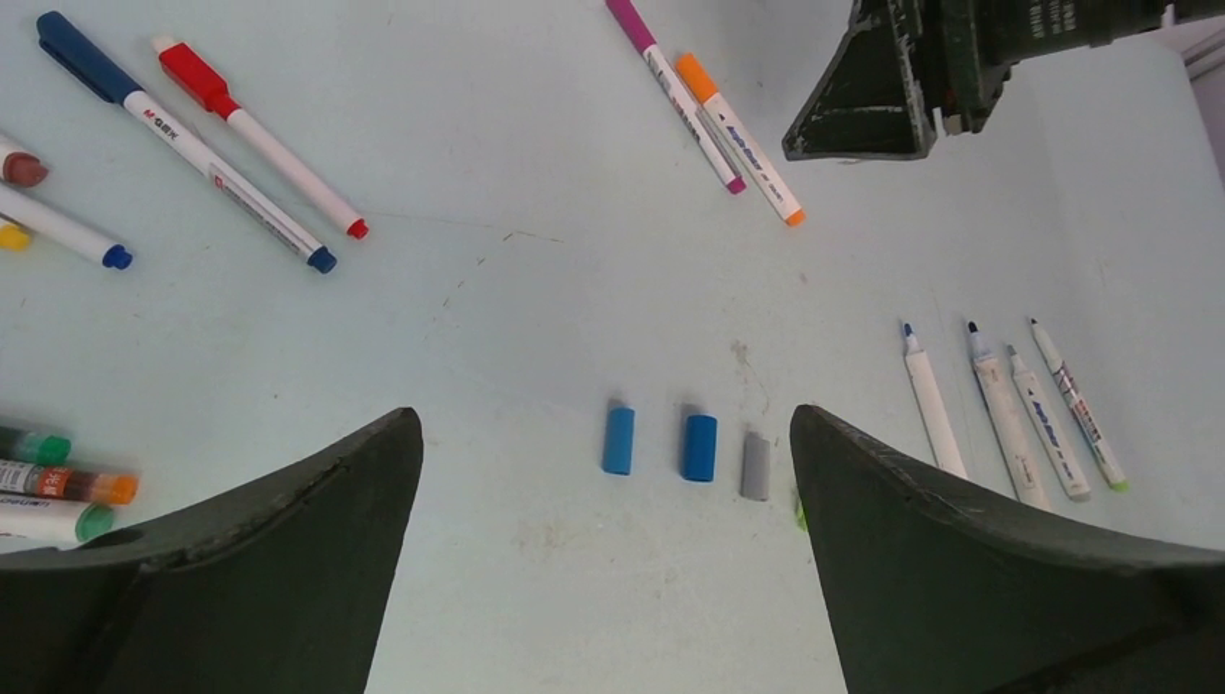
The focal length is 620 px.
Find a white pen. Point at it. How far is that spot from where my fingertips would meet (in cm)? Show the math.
Where the fingertips would meet: pixel (606, 422), depth ≈ 14.9 cm
White pen: pixel (1104, 454), depth ≈ 42.9 cm
Forward = object depth - fingertip depth = 42.9 - 14.9 = 28.0 cm
Right of the fingertips ≈ 34.2 cm
Down from the fingertips ≈ 5.6 cm
Distance = √(forward² + right² + down²) = √(28.0² + 34.2² + 5.6²) = 44.6 cm
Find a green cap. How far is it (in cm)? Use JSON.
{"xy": [96, 519], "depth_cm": 20.8}
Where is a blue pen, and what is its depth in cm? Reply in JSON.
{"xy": [61, 39], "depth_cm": 24.0}
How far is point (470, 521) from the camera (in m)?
0.262
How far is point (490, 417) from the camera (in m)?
0.277
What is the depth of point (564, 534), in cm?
27.6
